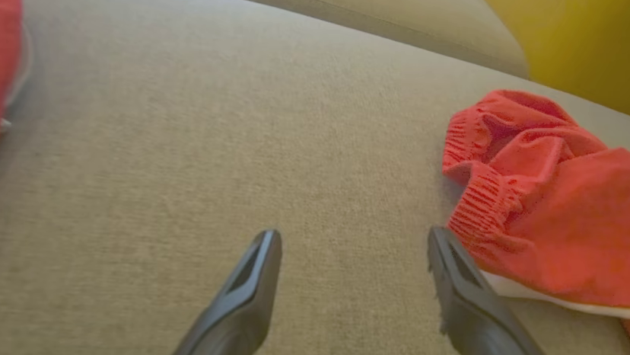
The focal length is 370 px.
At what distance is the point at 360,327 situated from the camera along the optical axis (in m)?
0.152

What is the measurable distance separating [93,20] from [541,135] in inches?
11.54

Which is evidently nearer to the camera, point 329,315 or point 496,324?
point 496,324

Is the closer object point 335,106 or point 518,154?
point 518,154

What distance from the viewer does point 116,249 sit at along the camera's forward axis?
15.1 centimetres

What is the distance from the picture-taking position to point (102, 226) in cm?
15.6

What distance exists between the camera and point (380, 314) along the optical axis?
157 mm

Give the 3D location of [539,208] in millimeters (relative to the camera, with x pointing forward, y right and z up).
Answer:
(180, 116, -16)

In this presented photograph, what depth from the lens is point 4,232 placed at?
14.5cm

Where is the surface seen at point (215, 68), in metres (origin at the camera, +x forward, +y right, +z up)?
(0.254, -0.063, 0.070)

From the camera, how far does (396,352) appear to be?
0.148 meters

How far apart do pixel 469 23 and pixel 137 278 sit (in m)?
0.659

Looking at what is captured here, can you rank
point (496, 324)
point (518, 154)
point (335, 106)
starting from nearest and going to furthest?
point (496, 324) < point (518, 154) < point (335, 106)

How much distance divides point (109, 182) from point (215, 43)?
146 mm

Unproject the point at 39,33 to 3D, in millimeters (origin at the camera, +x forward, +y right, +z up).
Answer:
(237, -163, 85)

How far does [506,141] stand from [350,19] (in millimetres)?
397

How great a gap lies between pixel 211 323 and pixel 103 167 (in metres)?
0.128

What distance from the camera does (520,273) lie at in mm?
157

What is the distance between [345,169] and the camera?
8.39 inches

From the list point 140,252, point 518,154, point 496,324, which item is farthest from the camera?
point 518,154

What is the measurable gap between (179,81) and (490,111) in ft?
0.635

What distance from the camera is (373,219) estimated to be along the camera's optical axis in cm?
19.2
